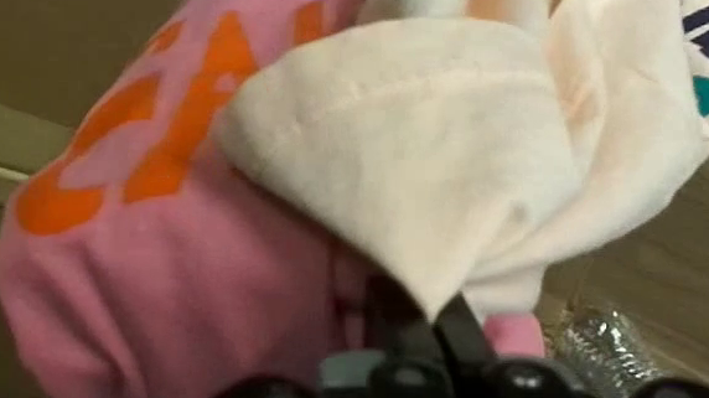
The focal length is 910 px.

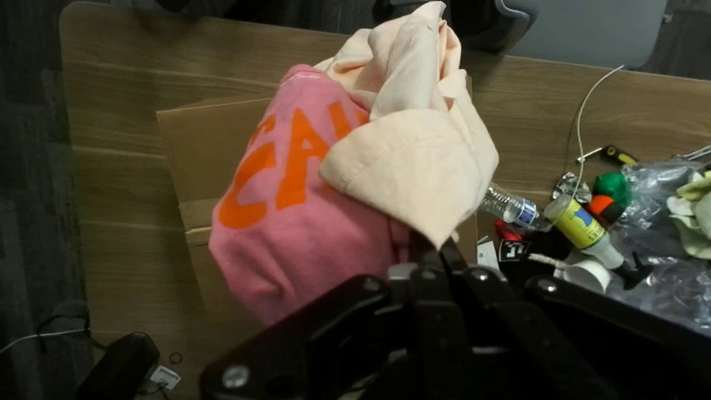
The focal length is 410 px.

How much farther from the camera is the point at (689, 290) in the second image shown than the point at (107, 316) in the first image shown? 717 millimetres.
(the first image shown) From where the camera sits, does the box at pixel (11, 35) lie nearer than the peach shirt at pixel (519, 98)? No.
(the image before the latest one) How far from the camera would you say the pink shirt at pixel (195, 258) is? 166 millimetres.
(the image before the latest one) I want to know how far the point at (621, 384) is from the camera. 875 millimetres.
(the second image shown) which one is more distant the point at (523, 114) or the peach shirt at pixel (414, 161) The point at (523, 114).
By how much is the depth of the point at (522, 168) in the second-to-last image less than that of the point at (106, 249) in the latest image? 762 millimetres.
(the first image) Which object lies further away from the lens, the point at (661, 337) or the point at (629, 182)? The point at (661, 337).
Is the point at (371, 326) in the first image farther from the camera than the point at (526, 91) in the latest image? No.
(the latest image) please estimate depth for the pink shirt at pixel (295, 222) 164 millimetres.
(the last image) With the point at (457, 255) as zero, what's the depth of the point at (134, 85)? 672 millimetres.
